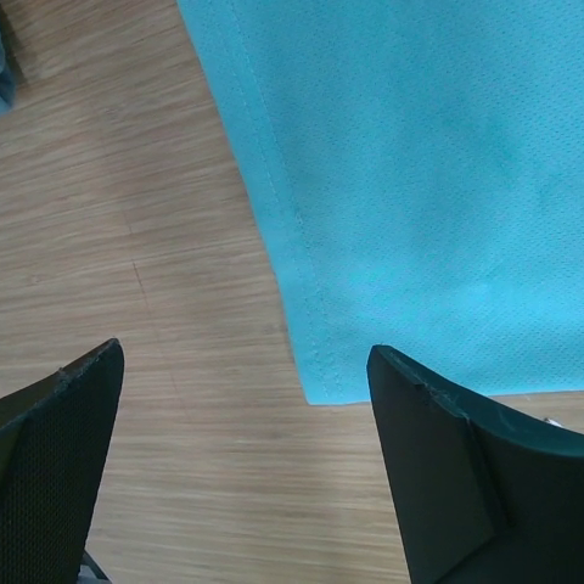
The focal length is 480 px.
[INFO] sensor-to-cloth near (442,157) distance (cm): 15.7
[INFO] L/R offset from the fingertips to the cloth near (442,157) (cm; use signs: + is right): 6.4
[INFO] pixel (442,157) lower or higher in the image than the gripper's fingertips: higher
